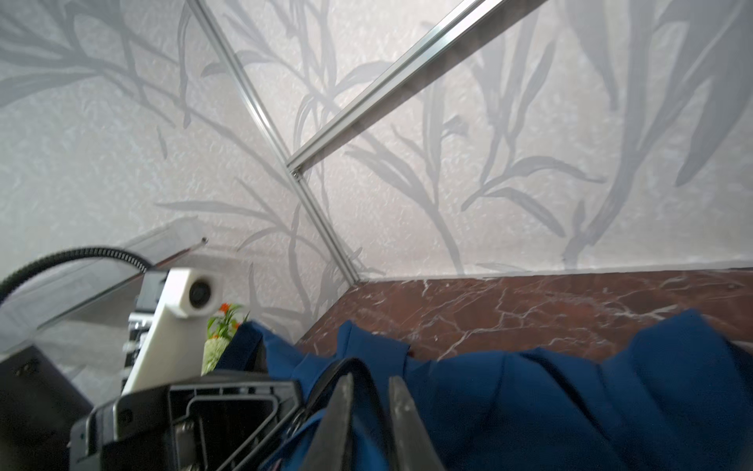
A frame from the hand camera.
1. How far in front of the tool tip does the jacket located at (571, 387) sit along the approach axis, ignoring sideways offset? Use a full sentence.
To be level with the jacket located at (571, 387), the gripper must still advance 0.066 m.
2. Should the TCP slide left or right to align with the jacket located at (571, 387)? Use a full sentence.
From the hand's current position, the jacket located at (571, 387) is to the right.
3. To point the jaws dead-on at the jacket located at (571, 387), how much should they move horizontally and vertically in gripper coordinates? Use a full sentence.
The in-plane displacement from the gripper axis to the jacket located at (571, 387) amounts to 0.155 m to the right and 0.095 m down.
